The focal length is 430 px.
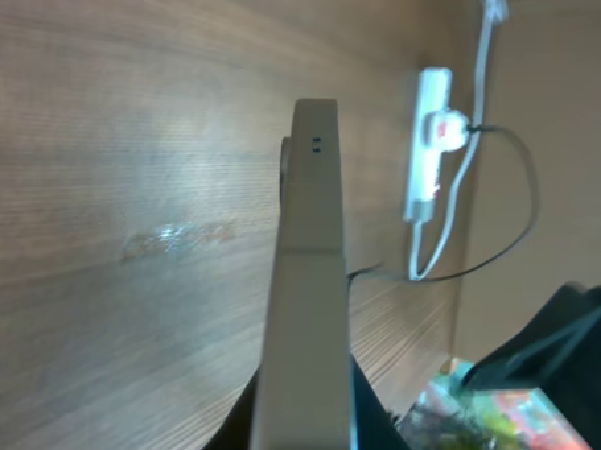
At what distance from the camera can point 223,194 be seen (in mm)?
292

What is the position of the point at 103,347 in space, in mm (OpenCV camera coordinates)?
(-107, 67, 236)

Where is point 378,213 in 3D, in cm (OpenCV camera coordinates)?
(9.3, -1.4, 50.7)

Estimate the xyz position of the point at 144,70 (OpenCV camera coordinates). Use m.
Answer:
(-0.083, -0.082, 0.229)

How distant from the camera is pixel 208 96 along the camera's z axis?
0.268m

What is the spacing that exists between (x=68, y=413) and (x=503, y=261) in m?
0.878

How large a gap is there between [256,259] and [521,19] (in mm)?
816

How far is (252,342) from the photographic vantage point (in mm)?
346

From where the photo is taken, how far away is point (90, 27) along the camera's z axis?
203 mm

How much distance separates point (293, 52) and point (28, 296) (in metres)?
0.243

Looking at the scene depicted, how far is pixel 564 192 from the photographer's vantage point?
819mm

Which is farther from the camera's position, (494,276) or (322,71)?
(494,276)

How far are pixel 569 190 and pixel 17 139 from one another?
2.957 feet

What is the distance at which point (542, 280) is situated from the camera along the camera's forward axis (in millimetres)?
863

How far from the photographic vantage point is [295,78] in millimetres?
336

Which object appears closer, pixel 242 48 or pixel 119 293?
pixel 119 293

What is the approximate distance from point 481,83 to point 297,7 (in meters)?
0.595

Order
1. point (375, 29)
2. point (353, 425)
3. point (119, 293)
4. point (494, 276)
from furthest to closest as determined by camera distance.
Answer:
point (494, 276)
point (375, 29)
point (119, 293)
point (353, 425)

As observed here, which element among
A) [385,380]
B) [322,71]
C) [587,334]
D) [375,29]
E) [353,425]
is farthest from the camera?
[385,380]

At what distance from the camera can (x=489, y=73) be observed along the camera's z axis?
2.813 ft

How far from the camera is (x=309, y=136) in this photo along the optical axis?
105 millimetres

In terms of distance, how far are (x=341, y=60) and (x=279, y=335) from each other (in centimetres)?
36.0
